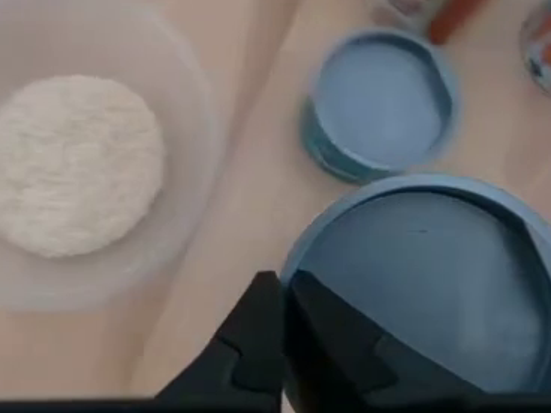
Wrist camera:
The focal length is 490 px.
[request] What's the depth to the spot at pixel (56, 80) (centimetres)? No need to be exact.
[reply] approx. 26 centimetres
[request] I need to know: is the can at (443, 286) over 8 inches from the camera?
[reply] nope
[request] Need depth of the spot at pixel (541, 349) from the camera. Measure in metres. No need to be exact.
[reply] approx. 0.11 metres
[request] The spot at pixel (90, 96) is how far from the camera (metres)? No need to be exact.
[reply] approx. 0.26 metres
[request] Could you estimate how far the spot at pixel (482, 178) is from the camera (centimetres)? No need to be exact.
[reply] approx. 25 centimetres
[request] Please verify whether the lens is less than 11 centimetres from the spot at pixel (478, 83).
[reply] nope
